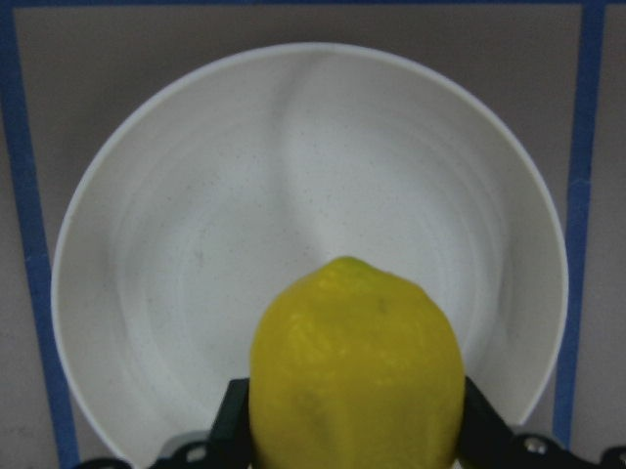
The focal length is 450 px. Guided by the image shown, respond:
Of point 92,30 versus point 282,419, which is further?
point 92,30

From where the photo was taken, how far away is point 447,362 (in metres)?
0.129

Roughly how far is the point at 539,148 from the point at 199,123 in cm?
14.1

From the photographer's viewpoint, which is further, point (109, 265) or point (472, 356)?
point (472, 356)

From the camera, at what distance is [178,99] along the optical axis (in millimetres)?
161

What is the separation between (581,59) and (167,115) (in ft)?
0.549

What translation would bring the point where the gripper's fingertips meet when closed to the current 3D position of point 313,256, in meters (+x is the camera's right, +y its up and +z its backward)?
(-0.013, 0.049, -0.035)

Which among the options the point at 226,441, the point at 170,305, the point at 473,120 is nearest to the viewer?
the point at 226,441

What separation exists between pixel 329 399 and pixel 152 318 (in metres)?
0.105

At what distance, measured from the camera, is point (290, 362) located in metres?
0.122

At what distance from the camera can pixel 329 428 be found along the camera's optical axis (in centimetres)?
11.9

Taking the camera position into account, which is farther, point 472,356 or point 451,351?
point 472,356

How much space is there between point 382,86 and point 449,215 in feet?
0.201

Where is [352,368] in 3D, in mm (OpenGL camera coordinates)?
(10, -35, -118)

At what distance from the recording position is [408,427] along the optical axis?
0.399ft

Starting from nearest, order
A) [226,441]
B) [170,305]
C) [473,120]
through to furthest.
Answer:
[226,441] < [473,120] < [170,305]

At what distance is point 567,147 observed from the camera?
0.194m

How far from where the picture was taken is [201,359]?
200 millimetres

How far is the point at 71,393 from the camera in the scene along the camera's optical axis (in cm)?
20.4

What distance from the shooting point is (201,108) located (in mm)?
168

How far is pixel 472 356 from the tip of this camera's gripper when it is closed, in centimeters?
7.4

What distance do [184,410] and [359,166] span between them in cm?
13.1

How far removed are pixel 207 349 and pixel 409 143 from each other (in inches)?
4.84

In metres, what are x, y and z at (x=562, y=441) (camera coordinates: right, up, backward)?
(0.123, -0.102, -0.224)

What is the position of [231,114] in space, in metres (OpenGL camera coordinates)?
(-0.032, 0.047, -0.175)

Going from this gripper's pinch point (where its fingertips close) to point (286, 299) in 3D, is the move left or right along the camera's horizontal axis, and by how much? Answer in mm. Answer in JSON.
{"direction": "left", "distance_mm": 21}

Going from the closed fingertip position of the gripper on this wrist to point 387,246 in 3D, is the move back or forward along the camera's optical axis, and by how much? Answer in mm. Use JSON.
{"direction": "forward", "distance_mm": 36}
